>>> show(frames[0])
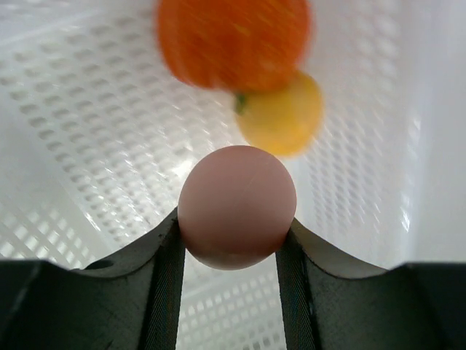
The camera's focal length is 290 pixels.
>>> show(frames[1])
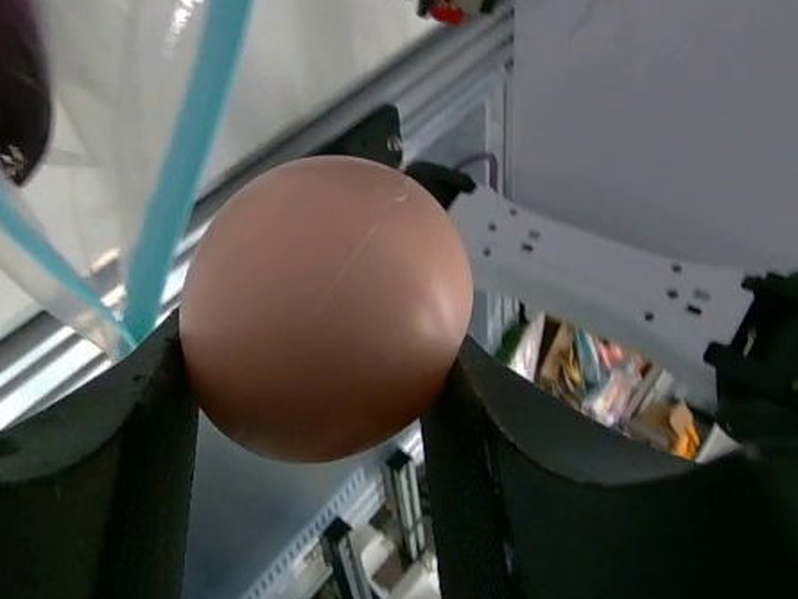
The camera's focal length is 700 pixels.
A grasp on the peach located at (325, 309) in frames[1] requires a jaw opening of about 0.052 metres.
